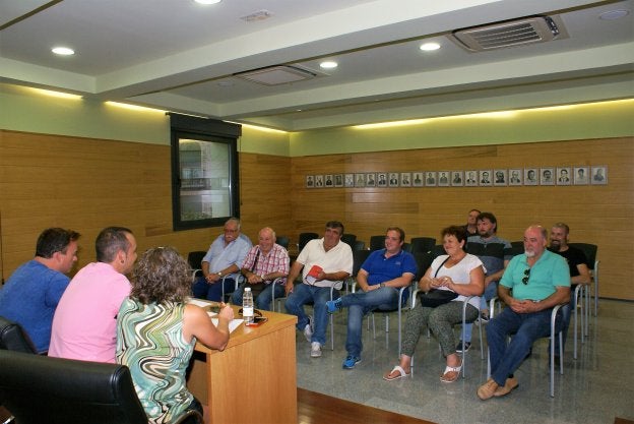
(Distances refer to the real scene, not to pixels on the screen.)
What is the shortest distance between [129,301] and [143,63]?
3.42 meters

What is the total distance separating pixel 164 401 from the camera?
2115 mm

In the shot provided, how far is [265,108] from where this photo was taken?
664 centimetres

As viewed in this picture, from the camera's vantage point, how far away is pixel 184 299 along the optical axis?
2.19m

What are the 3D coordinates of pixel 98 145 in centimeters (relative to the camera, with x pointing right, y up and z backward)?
(-264, 80, -587)

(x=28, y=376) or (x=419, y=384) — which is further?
(x=419, y=384)

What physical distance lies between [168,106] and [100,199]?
149 centimetres

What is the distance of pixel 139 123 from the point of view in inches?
250

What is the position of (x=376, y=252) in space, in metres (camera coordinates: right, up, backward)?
(0.58, -0.40, -4.75)

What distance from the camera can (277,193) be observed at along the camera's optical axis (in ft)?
29.2

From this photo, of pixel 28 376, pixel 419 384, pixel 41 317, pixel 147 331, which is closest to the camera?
pixel 28 376

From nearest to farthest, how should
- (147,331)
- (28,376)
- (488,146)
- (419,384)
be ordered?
(28,376) → (147,331) → (419,384) → (488,146)

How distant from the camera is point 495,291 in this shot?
15.2 feet

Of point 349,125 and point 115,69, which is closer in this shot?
point 115,69

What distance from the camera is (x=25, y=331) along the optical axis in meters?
2.57

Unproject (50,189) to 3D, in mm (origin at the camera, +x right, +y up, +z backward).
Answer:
(-2925, 245, -5328)

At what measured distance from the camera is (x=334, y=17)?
3.60m

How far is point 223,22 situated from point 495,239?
384 cm

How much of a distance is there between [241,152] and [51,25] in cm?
434

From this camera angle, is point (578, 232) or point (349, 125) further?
point (349, 125)

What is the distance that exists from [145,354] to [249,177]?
20.4 ft

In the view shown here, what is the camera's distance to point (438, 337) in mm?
3916

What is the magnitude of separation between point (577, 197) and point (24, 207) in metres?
6.78
